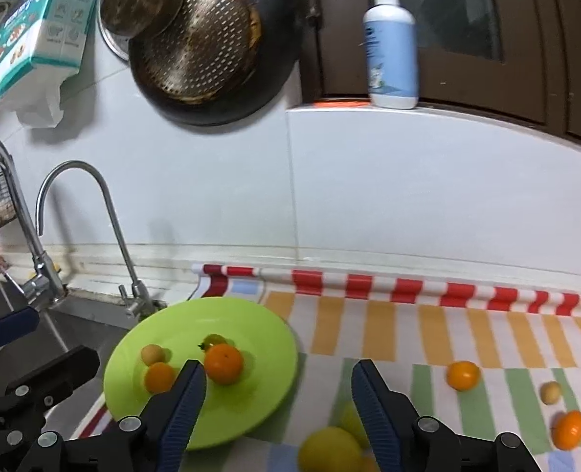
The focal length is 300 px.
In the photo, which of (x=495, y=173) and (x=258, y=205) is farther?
(x=258, y=205)

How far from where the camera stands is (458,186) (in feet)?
1.06

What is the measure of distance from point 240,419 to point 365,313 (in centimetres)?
21.0

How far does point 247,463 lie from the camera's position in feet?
0.65

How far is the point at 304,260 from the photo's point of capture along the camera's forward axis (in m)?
0.42

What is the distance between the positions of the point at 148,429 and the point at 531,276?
1.556 feet

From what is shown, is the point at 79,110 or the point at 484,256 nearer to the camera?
the point at 484,256

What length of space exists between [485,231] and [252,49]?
0.35 metres

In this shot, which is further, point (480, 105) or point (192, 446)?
point (480, 105)

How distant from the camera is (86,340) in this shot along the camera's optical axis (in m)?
0.37

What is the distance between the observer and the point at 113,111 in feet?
1.25

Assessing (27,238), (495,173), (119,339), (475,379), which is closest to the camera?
(475,379)

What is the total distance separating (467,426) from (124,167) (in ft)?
1.84

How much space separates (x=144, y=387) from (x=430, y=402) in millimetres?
299

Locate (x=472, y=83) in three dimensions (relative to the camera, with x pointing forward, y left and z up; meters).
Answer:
(0.320, -0.245, 0.219)

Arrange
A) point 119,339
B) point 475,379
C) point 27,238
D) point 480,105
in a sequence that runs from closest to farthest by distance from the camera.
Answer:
point 475,379 → point 480,105 → point 119,339 → point 27,238

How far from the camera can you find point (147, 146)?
1.303 feet

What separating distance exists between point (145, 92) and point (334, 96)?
0.822ft

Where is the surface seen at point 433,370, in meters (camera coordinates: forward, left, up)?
(0.273, -0.156, -0.138)

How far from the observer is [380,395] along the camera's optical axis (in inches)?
3.37

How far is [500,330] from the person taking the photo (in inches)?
12.27

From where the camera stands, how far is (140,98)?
0.36 m

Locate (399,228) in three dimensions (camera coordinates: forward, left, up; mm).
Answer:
(367, -139, 12)
